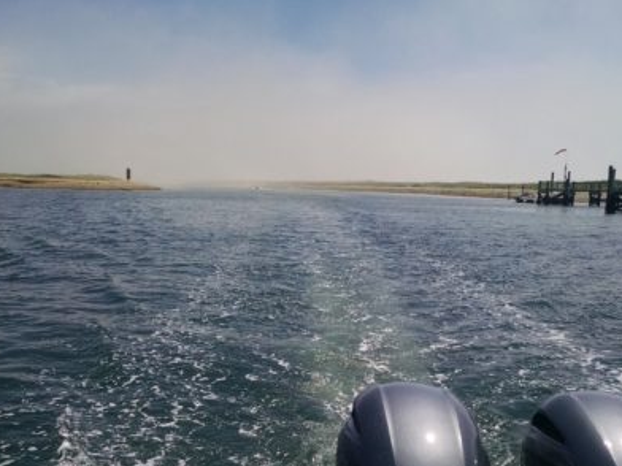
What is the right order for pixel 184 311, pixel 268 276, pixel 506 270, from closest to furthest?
pixel 184 311
pixel 268 276
pixel 506 270

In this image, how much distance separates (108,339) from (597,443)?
28.0 feet

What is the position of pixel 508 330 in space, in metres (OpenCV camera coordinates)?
(4.18, 2.09, 12.97)

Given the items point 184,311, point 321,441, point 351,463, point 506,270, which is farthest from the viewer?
point 506,270

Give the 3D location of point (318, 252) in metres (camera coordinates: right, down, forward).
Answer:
(0.26, 0.83, 24.41)

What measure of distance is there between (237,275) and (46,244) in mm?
10780

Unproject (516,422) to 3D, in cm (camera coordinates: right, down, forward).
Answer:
(264, 246, 788)

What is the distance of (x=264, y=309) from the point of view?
13420 millimetres

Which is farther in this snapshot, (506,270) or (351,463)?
(506,270)

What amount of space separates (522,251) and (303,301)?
18.2 meters

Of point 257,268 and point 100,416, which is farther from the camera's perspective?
point 257,268

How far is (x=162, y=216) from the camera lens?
45.7 metres

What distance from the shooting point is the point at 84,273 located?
17441 mm

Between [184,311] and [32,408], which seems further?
[184,311]

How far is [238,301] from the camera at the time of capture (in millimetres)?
14157

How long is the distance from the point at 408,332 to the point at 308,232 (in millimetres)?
22769

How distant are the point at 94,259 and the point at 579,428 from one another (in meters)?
19.2

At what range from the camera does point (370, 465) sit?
361 centimetres

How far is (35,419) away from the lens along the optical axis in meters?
6.92

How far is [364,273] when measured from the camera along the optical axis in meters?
19.5

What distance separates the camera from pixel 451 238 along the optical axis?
114 feet

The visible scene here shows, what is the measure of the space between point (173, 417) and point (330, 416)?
201 cm

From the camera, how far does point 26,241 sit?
2488 centimetres
